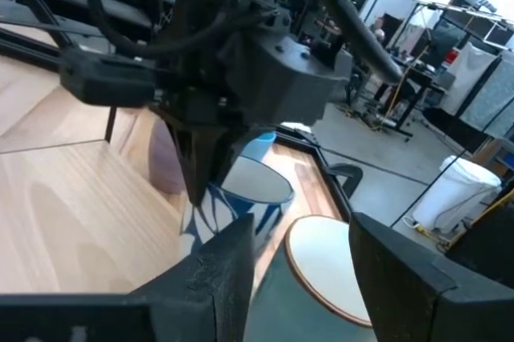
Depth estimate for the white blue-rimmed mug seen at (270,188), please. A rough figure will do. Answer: Roughly 29 cm.
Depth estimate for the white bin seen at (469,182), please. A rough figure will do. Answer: Roughly 244 cm.
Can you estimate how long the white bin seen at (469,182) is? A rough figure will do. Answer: Maybe 68 cm.
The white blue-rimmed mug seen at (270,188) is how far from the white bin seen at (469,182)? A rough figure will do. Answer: approx 260 cm
